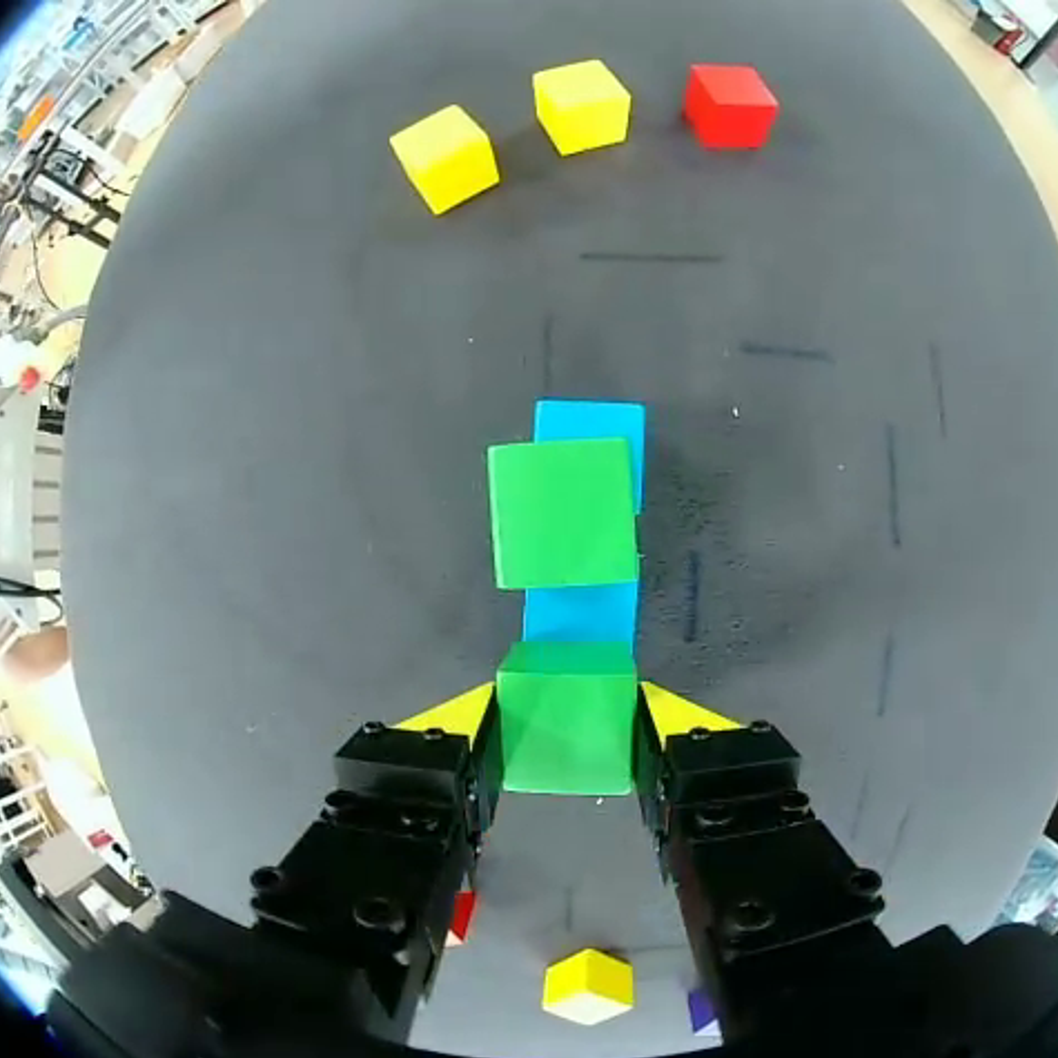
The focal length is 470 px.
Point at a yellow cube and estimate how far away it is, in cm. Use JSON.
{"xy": [444, 150], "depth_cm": 12.5}
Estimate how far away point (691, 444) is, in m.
0.152
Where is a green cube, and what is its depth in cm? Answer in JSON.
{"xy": [562, 495], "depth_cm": 9.4}
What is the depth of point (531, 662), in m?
0.097
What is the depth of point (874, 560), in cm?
15.0
